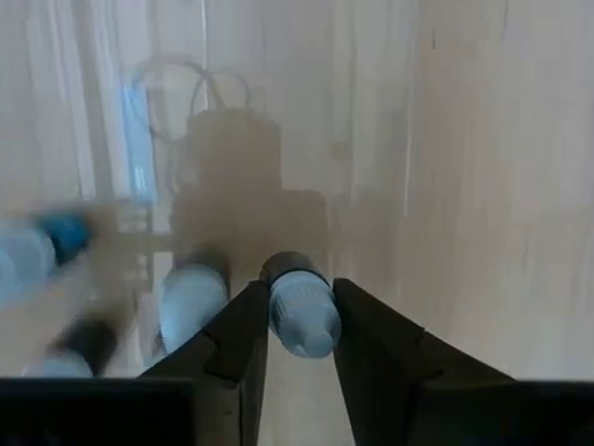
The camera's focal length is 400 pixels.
<question>The point at (402,340) to the point at (520,159), how far? [millimetres] Roughly is fine.</question>
<answer>It's about 108 millimeters.</answer>
<question>What's the distance to the point at (456,268) from the camera position? [millimetres] Roughly is fine.</question>
<answer>I'd say 152 millimeters.</answer>
<question>is the point at (402,340) nearer to camera compared to the point at (131,373)</question>
<answer>yes</answer>
<question>Give the 3D distance separating the point at (538,166) and the point at (224,100). [millimetres] Roughly is fine.</question>
<answer>approx 115 millimeters</answer>
<question>Between the point at (136,99) and the point at (538,166), what's closest to the camera?</question>
<answer>The point at (136,99) is nearer the lens.</answer>
